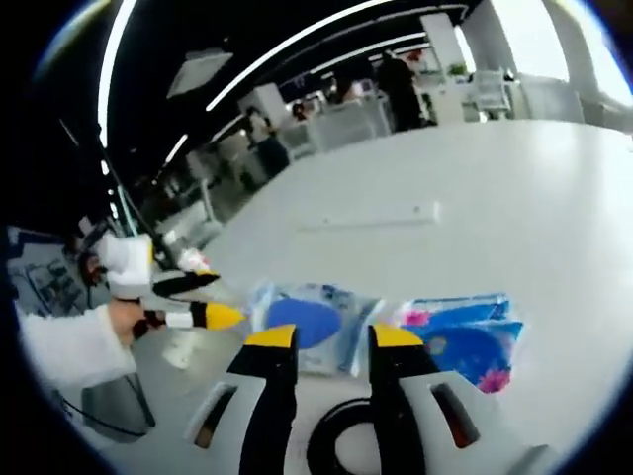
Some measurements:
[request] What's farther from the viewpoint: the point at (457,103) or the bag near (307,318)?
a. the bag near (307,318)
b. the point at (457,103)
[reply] b. the point at (457,103)
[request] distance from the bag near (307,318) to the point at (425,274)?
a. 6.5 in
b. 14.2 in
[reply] a. 6.5 in
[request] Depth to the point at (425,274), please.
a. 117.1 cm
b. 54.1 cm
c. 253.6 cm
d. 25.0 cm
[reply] d. 25.0 cm
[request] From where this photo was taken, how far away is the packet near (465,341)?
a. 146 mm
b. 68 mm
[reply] a. 146 mm
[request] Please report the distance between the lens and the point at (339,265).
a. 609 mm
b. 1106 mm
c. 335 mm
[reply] c. 335 mm
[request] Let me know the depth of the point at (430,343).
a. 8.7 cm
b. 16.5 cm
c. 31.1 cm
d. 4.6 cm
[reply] b. 16.5 cm
